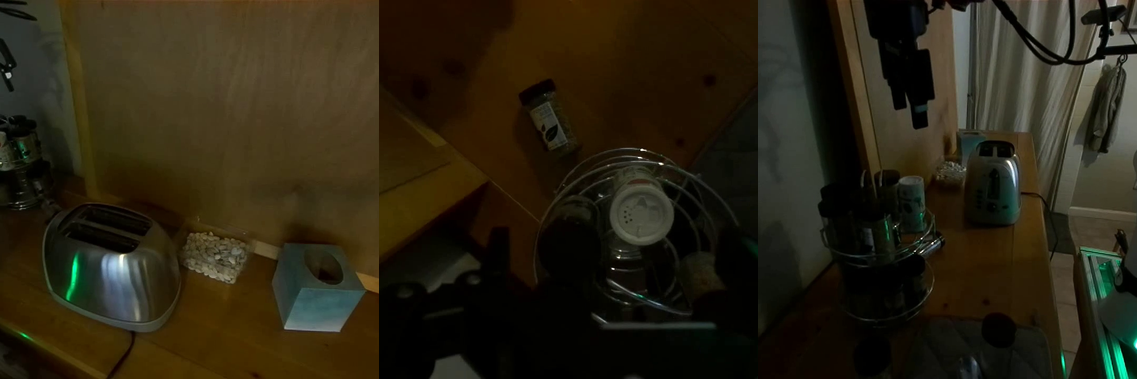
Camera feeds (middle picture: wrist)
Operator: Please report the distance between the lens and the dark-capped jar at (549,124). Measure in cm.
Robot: Estimated at 44.3 cm.
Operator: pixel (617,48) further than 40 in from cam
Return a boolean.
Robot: false
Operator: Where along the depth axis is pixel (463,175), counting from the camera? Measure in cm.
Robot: 46.0 cm, roughly.
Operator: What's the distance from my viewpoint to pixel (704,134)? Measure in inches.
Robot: Roughly 18.6 in from the viewpoint.
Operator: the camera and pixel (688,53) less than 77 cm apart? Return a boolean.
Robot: true
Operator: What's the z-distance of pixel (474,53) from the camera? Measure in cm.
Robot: Approximately 47.4 cm.
